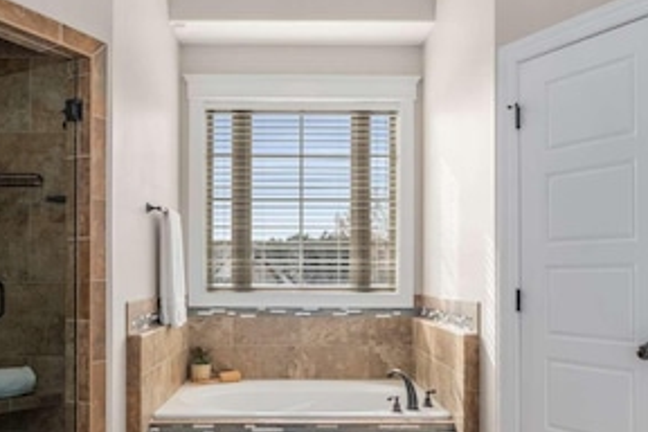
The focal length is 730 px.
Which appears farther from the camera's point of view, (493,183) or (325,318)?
(325,318)

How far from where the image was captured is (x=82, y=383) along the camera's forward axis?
9.59 ft

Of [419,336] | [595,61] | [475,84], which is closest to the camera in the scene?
[595,61]

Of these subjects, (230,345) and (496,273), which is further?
(230,345)

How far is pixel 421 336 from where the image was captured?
172 inches

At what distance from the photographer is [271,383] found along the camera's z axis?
448cm

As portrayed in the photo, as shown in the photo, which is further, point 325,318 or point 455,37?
point 325,318

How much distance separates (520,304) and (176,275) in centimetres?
183

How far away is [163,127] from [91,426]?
1.89 m

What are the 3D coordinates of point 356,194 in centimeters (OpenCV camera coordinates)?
(21, -13, 485)

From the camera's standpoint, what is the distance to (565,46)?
111 inches

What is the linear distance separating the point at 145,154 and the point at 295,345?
163 cm

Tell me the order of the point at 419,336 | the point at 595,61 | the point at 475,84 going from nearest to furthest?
1. the point at 595,61
2. the point at 475,84
3. the point at 419,336

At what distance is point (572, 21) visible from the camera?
279cm

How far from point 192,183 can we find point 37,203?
1.13m

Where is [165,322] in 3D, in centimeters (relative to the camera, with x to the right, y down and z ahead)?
(-84, 57, 379)

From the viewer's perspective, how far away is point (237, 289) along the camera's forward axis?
4.75 metres

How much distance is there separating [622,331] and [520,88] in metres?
1.05

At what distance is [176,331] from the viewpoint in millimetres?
4230

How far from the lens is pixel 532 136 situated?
9.69 ft

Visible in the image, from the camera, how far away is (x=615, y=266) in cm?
261

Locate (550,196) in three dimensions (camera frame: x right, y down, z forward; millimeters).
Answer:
(878, -68, 2866)

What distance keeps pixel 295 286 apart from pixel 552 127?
91.4 inches
